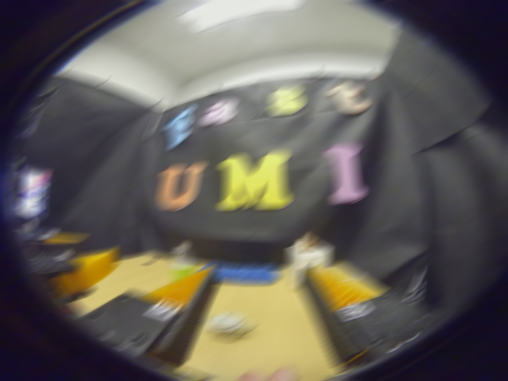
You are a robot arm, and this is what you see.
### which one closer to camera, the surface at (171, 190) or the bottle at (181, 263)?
The bottle at (181, 263)

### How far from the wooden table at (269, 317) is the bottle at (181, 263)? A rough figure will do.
0.30 m

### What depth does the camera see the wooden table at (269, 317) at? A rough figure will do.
0.32 m

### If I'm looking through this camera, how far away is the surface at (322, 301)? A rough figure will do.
0.08 m

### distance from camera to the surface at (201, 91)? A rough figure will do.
2.15 m

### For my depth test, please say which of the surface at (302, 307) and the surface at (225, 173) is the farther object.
The surface at (225, 173)

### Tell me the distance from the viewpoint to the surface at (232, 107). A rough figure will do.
1.13 m

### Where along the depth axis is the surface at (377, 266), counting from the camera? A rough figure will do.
0.56 m

